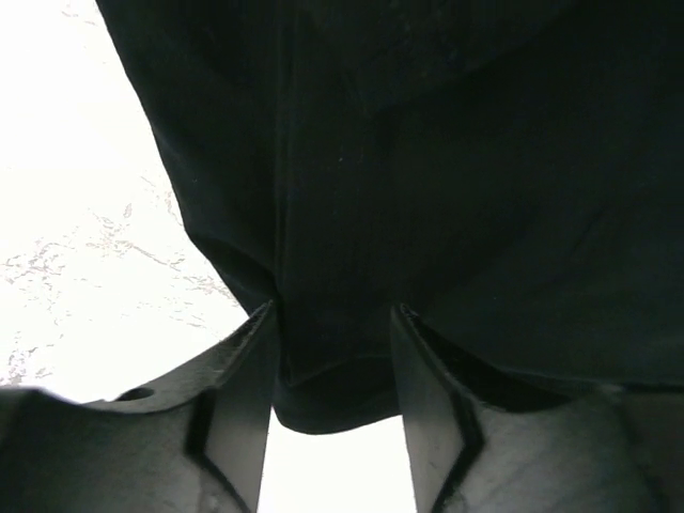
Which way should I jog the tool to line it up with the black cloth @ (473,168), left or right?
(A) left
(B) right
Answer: (B)
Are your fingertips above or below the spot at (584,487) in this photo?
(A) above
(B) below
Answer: (A)
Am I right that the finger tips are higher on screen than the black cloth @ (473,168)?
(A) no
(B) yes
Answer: (A)
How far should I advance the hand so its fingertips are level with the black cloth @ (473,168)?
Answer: 1.5 centimeters
